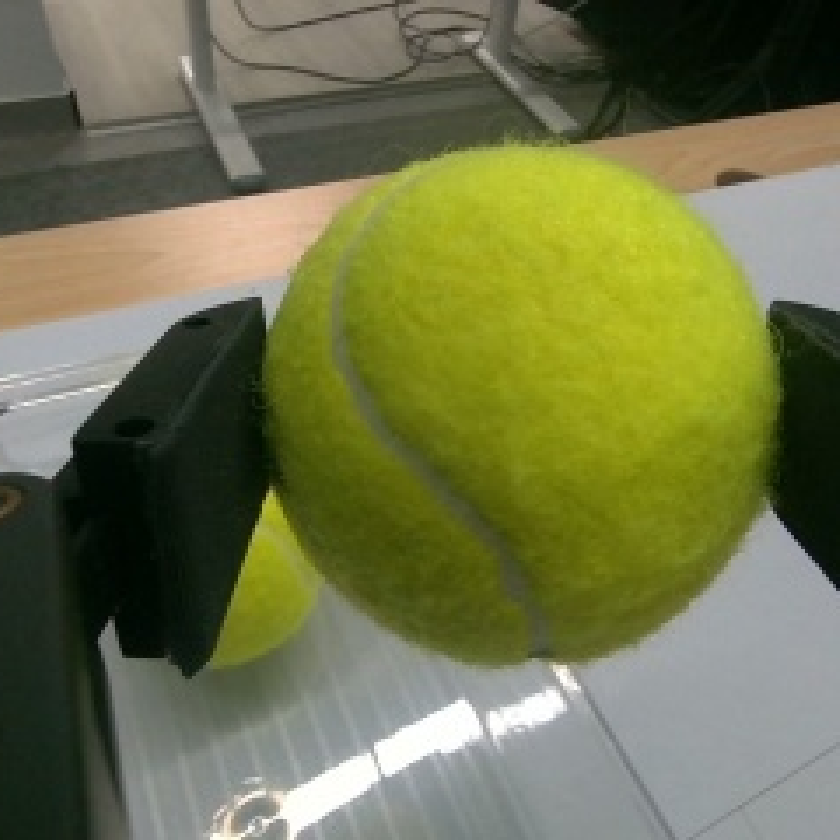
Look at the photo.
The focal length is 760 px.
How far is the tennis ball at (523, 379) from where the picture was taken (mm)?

Around 83 mm.

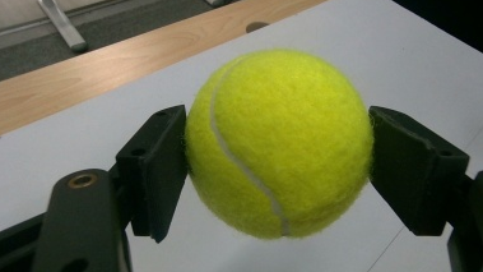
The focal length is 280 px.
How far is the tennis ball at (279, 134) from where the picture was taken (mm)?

Around 83 mm.

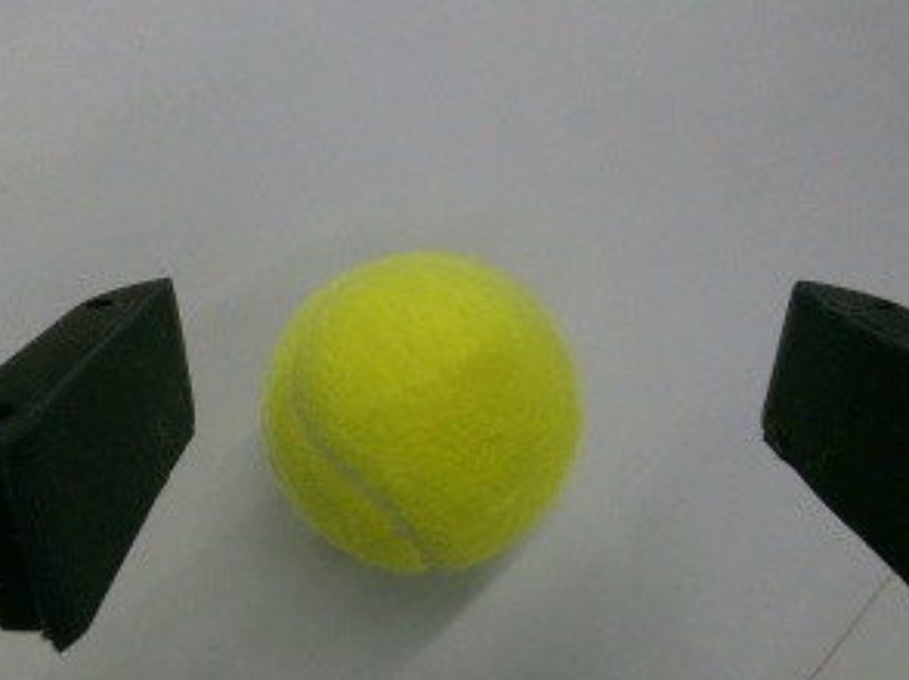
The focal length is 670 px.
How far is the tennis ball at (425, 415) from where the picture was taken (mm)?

Around 114 mm.

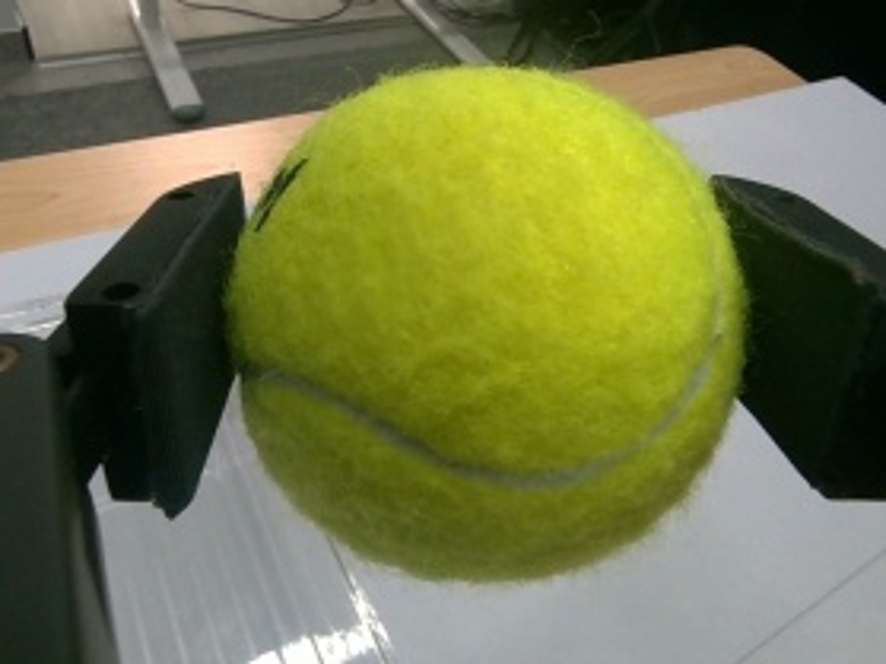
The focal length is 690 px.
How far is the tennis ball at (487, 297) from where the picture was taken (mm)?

Around 74 mm.

